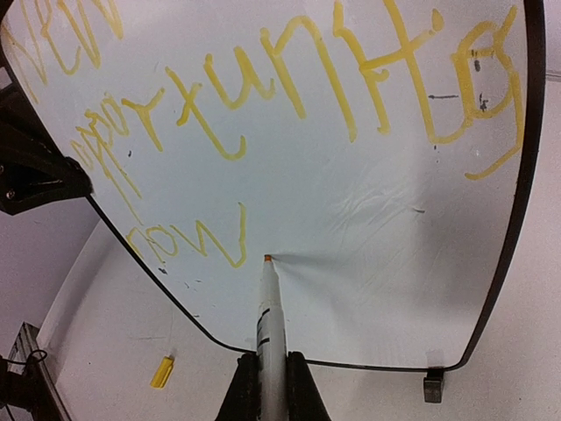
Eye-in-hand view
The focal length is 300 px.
Question: Compare the depth of point [178, 205] and point [220, 270]. Which is farther?
Answer: point [220, 270]

Question: What is the Euclidean distance between point [61, 313] and point [220, 270]? Report lengths in cm. No need to be exact.
Answer: 54

Question: between point [228, 144] and point [466, 378] which is further from camera
Answer: point [466, 378]

Question: What is the distance between the camera and point [291, 209]? Report lengths in cm. No need to be exact.
Answer: 11

